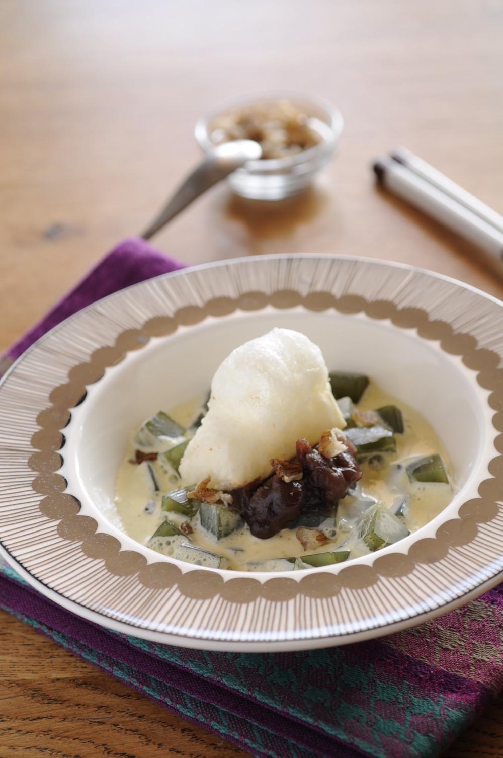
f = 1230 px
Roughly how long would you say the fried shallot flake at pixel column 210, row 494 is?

around 19 millimeters

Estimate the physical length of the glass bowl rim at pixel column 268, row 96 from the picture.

around 92 millimeters

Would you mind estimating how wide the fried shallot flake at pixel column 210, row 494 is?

around 10 millimeters

